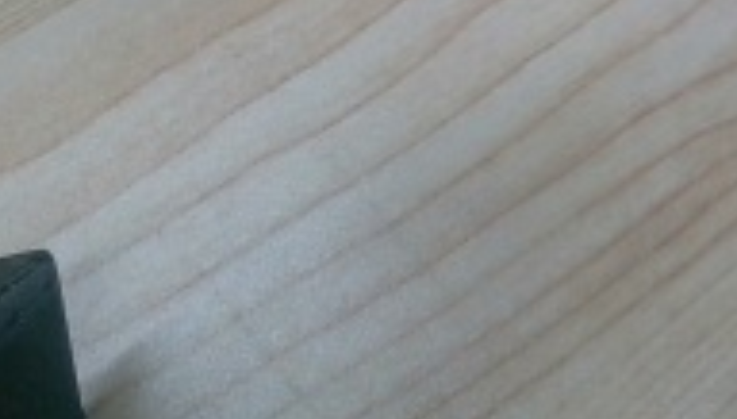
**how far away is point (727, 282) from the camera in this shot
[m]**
0.101 meters.

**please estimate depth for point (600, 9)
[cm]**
I'd estimate 12.1 centimeters.

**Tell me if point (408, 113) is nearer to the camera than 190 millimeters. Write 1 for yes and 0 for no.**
1

